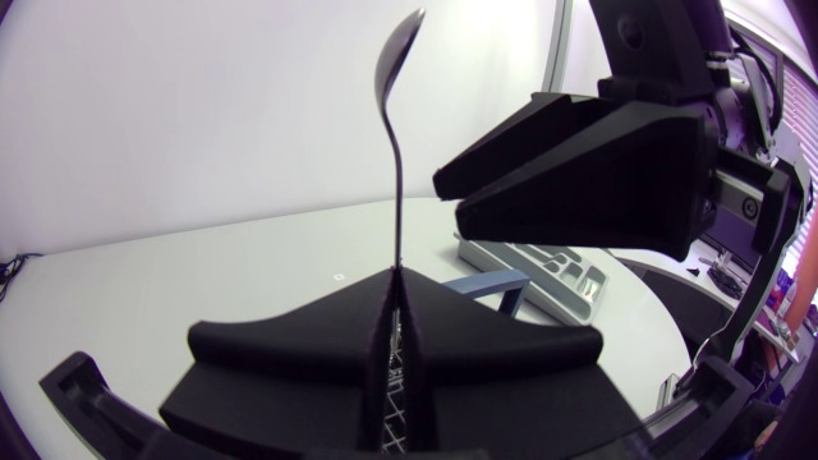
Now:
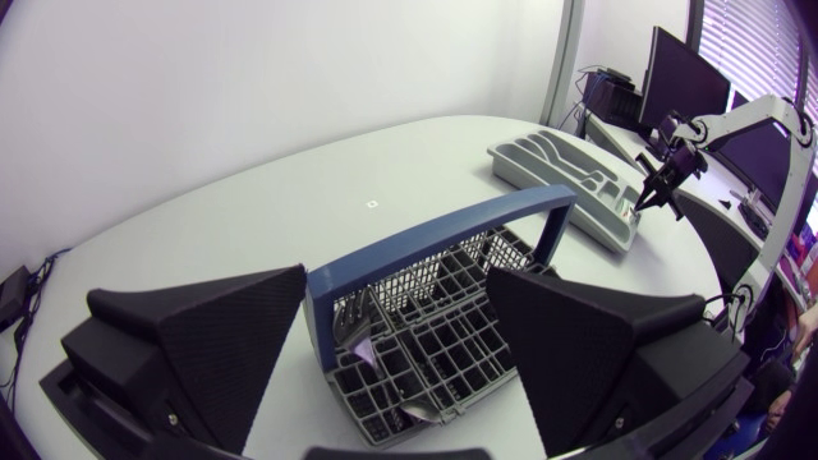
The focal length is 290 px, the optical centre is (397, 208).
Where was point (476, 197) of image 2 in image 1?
[437, 277]
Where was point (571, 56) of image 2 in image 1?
hidden
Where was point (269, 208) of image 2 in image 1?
[239, 267]
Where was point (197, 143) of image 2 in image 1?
[179, 189]
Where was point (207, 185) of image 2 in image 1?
[182, 232]
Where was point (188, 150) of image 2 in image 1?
[169, 193]
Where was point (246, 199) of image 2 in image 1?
[218, 254]
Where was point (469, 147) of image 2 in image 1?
[438, 229]
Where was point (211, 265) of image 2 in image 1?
[178, 310]
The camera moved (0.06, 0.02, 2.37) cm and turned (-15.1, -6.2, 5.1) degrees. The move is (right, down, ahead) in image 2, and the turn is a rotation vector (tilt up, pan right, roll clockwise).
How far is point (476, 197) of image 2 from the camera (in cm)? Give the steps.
Match in image 1: (437, 277)
Lens distortion: small
With the camera's turn undone = (437, 277) rotated by (15.1, 6.2, -5.1) degrees = (471, 195)
Parallax in x = 471 − 476 = -5 px, too small to triangulate
Depth ≈ 54.4 cm
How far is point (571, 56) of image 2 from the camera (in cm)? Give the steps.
Match in image 1: hidden, so can't triangulate
Depth ≈ 74.2 cm
